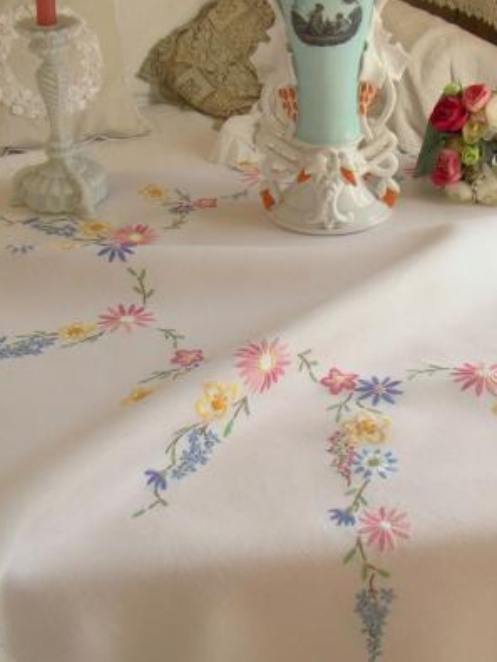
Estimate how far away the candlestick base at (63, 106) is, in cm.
117.0
